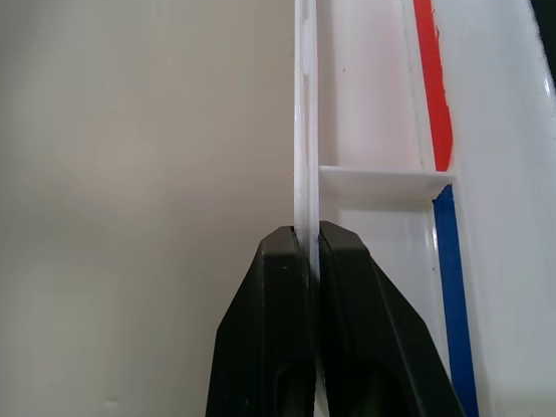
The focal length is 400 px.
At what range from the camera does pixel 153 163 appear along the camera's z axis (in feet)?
0.436

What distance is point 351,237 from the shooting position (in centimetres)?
8.1

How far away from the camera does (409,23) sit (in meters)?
0.132

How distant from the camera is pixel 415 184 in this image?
0.362ft

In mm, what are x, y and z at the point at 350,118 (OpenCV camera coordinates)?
(23, -29, 126)

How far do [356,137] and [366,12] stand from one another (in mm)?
48

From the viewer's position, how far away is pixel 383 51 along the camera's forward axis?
0.433ft

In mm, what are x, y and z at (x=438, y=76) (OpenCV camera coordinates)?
(50, -41, 123)

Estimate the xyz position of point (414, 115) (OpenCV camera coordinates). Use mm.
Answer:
(43, -29, 124)

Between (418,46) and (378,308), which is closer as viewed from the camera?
(378,308)

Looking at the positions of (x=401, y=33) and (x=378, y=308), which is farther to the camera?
(x=401, y=33)

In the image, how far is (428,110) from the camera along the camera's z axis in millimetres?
122

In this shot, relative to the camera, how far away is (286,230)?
8.8 centimetres

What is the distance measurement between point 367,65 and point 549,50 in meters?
0.050

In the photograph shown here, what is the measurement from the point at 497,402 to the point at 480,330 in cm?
1.6

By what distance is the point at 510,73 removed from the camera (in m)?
0.110

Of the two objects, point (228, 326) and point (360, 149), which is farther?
point (360, 149)

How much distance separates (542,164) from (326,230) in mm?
63

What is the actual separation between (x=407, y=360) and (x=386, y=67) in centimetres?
10.0

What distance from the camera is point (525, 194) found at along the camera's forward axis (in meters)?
0.102
